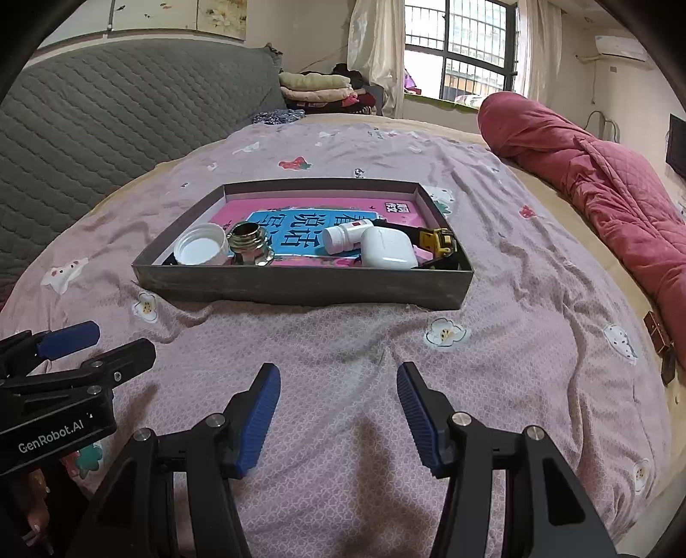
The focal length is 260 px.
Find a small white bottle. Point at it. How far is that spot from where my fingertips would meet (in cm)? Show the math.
Where the fingertips would meet: pixel (342, 373), depth ≈ 12.9 cm
Small white bottle: pixel (345, 236), depth ≈ 23.4 cm
Forward = object depth − fingertip depth = 23.4 − 12.9 = 10.5 cm
Right of the fingertips ≈ 0.4 cm
Down from the fingertips ≈ -9.4 cm
Straight-line distance = √(forward² + right² + down²) = √(10.5² + 0.4² + (-9.4)²) = 14.1 cm
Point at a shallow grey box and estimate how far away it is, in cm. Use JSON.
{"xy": [300, 286], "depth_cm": 19.3}
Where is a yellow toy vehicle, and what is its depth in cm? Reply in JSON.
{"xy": [440, 241], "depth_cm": 19.8}
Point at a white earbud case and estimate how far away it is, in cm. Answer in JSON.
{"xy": [388, 248], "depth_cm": 20.0}
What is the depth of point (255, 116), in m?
1.140
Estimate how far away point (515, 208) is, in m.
0.385
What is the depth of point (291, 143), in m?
0.633
